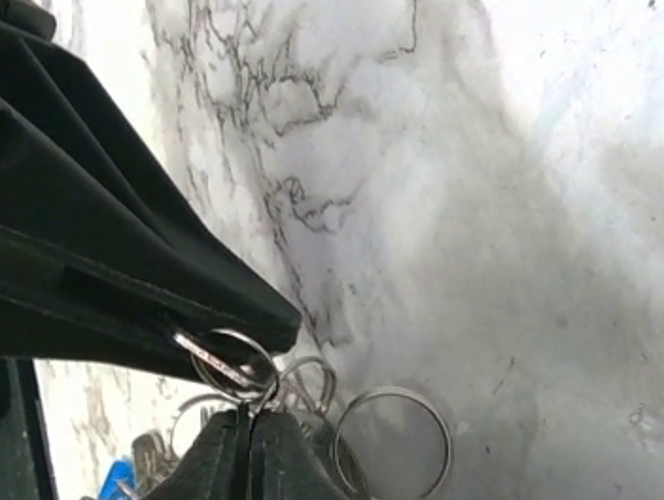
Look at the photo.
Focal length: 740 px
How far away does the point at column 220, row 125 sit from the point where this was shot, in centimetres? A rough figure will do. Format: JSON Answer: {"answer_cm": 22}
Identify the one closer to the camera: the point at column 123, row 245 or the point at column 445, row 120. Format: JSON Answer: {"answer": "point at column 123, row 245"}
Assess if the point at column 173, row 447 is at a larger distance from the camera than the point at column 201, row 358. Format: JSON Answer: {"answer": true}
Not the pixel distance, the real one: how far is the point at column 74, row 491 from the point at column 123, row 245, in centimetres? A rough figure will do. Format: JSON Answer: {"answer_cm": 21}
need distance the point at column 220, row 125 to the point at column 201, row 358
Answer in centimetres. A rough figure will do. Format: JSON Answer: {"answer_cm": 10}
